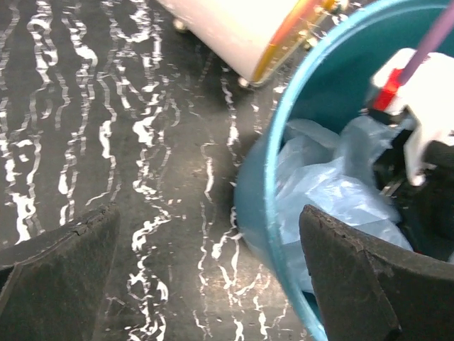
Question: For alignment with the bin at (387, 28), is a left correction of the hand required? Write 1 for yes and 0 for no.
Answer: 0

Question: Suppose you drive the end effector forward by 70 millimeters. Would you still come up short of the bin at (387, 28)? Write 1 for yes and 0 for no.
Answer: 1

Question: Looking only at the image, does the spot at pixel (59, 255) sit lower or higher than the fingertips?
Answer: lower

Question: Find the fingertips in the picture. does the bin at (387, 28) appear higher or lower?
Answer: higher

